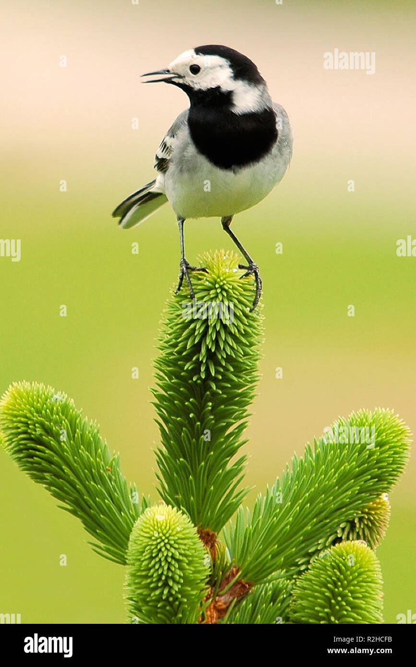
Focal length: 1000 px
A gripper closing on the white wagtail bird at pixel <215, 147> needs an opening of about 1.7in.
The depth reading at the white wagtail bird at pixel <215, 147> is 13.6in.
